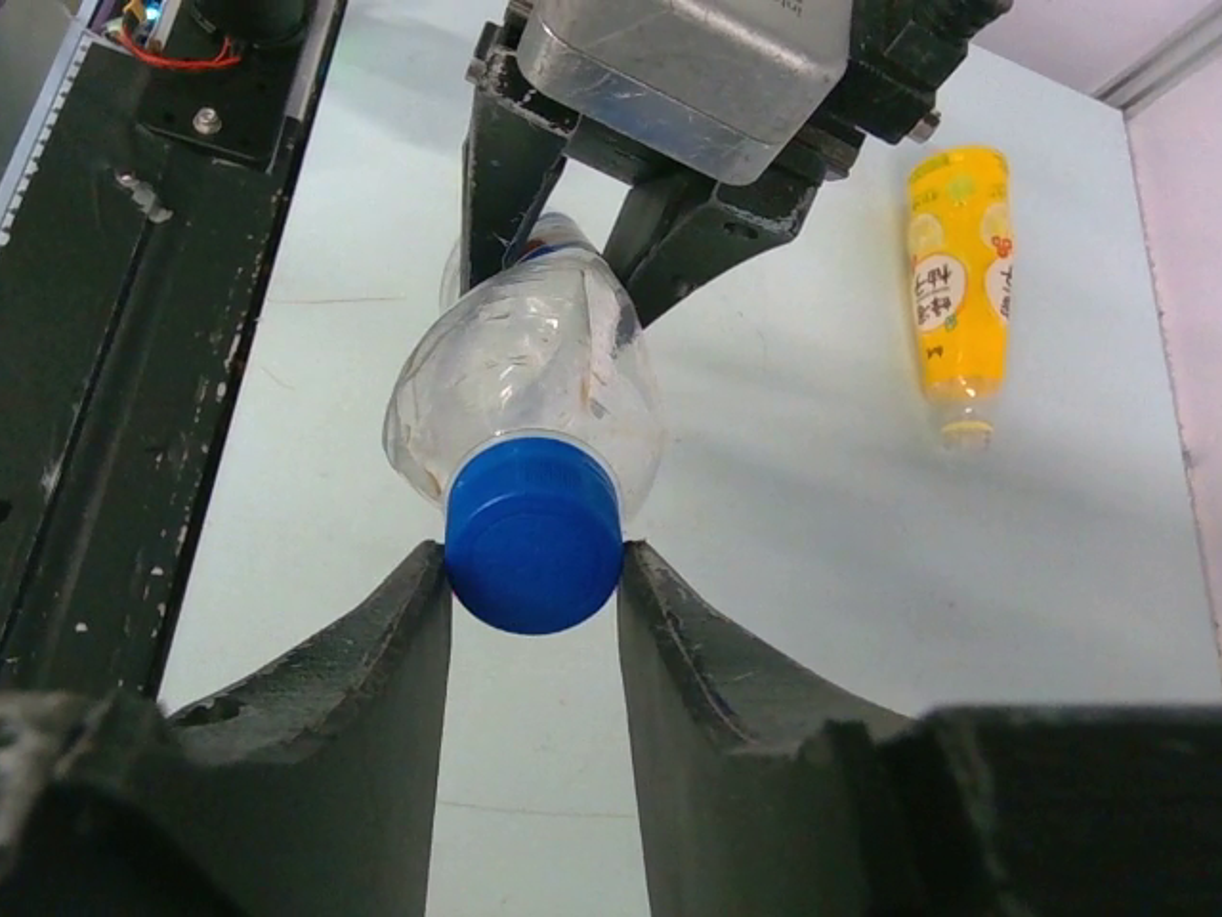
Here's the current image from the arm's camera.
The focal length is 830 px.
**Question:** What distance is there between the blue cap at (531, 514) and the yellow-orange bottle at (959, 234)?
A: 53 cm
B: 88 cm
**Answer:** A

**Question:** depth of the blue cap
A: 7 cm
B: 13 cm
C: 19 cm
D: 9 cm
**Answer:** B

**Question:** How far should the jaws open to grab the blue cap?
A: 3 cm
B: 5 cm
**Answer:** A

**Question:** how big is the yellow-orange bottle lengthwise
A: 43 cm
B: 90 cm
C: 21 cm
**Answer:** C

